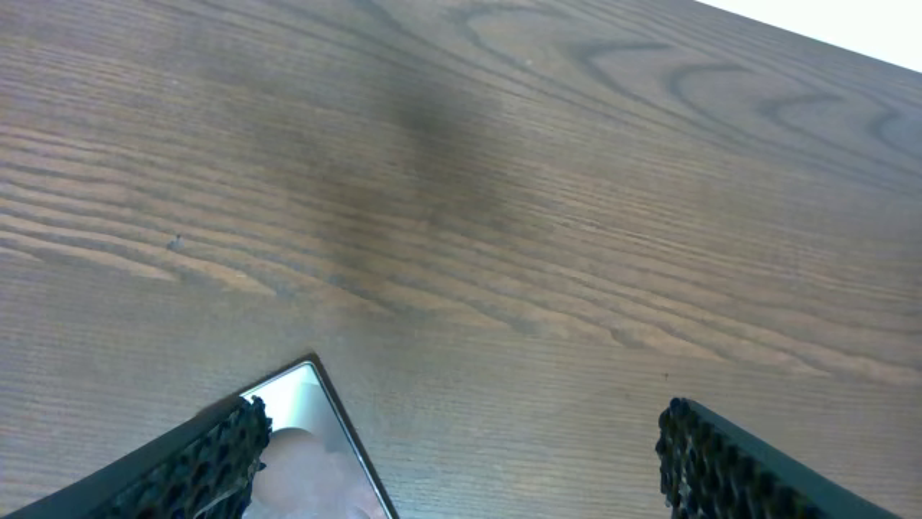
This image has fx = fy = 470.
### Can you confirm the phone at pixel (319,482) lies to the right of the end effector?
No

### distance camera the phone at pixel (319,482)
Roughly 284 mm

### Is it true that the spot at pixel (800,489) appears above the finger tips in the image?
No

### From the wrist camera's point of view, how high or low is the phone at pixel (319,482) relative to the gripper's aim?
Down by 175 mm

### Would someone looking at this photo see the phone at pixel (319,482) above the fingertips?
No

